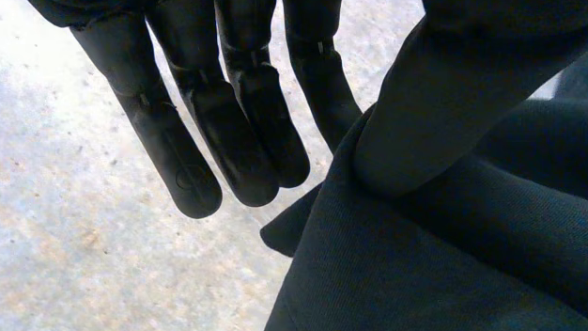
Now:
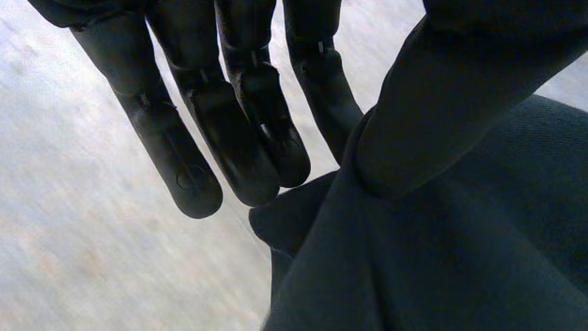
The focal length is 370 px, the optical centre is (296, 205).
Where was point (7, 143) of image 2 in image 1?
out of view
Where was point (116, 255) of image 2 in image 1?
[115, 232]
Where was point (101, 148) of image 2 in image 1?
[86, 130]
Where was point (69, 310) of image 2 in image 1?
[79, 286]
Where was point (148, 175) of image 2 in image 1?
[136, 153]
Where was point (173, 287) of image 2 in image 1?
[173, 256]
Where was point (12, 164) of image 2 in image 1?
out of view
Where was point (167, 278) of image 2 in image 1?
[166, 249]
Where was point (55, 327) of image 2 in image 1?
[68, 303]
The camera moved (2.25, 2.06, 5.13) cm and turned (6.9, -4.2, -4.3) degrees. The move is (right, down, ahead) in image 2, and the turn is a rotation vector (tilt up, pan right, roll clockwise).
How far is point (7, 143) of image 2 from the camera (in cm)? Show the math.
In image 1: out of view, so can't triangulate
Depth by eye ≈ 61.2 cm
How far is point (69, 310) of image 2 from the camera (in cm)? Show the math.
In image 1: (79, 286)
Lens distortion: small
With the camera's turn undone = (79, 286) rotated by (-6.9, 4.2, 4.3) degrees = (101, 314)
Disparity in x = 101 − 69 = 32 px
Pixels from centre = 101 − 296 = -195 px
Depth = (focal length × move right − pixels from centre × move ahead) ÷ disparity = (370 × 2.25 − (-195) × 5.13) ÷ 32 = (832.5 − (-1000.35)) ÷ 32 = 1832.85 ÷ 32 = 57.3 cm
